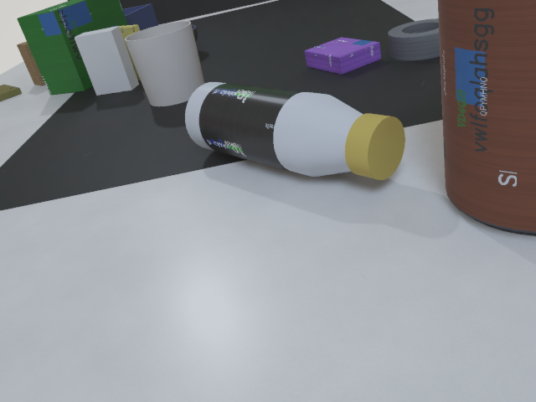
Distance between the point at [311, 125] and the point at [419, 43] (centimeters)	21
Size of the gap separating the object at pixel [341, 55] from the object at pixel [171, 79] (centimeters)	9
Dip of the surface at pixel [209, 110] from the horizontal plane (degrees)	51
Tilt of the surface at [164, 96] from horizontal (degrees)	86
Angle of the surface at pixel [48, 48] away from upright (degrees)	0
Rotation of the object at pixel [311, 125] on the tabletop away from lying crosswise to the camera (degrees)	46
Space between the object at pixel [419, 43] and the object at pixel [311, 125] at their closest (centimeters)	16
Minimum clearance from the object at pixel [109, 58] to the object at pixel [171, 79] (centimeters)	5
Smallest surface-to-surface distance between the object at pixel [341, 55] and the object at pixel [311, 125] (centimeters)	12
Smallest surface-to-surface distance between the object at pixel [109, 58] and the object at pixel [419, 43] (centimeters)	26
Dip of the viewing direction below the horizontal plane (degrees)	29
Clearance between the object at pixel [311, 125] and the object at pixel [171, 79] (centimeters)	12
